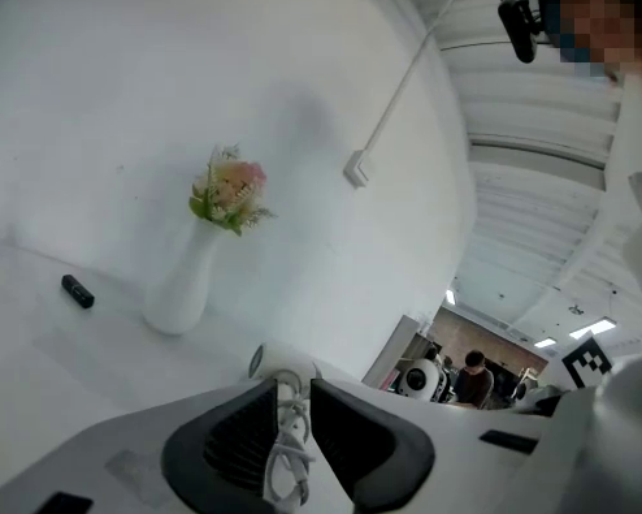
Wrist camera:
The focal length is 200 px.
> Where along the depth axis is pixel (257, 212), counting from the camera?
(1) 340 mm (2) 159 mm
(1)
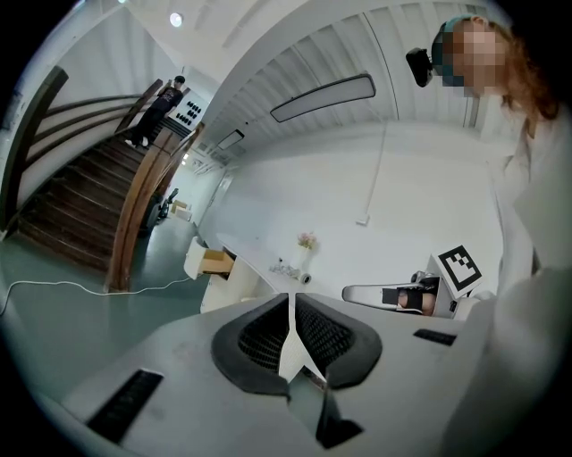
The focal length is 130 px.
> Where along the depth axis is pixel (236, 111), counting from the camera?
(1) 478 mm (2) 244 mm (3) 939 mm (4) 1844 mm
(4)
